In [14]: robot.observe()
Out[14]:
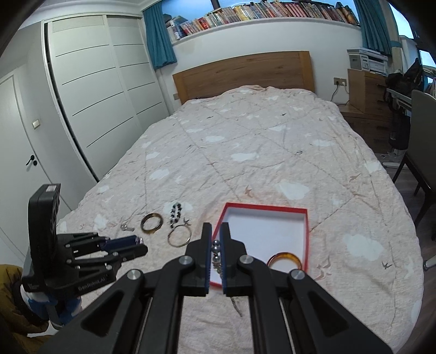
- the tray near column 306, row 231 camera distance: 31.6 centimeters.
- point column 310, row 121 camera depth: 79.9 centimeters.
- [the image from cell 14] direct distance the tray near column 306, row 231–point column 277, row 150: 41.6 centimeters.
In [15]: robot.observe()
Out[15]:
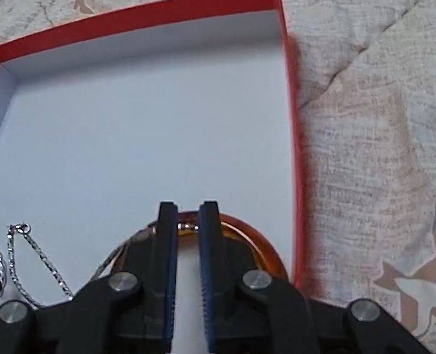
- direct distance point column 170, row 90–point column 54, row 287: 12.3 centimeters.
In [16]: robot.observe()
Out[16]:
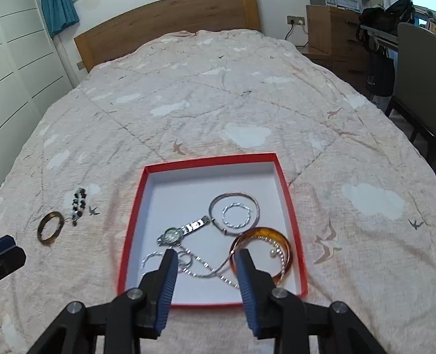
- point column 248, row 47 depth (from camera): 92.5 centimeters.
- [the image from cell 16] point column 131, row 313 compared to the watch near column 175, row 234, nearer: Point column 131, row 313.
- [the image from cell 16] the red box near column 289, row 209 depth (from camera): 24.3 centimeters.
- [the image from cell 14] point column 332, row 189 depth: 40.2 centimeters.
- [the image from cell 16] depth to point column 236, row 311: 18.1 centimeters.
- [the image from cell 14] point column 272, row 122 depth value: 87.5 centimeters.
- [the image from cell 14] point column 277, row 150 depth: 64.9 centimeters.
